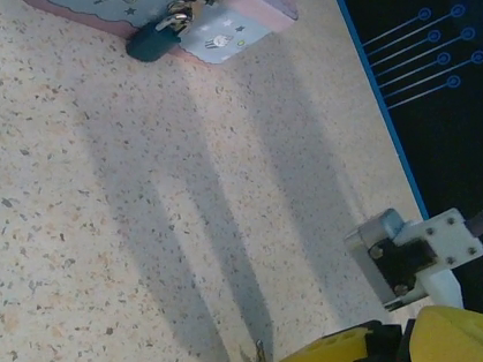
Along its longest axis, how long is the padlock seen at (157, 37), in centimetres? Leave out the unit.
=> 4.4
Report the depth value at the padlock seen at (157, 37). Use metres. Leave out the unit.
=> 0.270
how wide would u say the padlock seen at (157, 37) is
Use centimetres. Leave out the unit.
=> 2.1
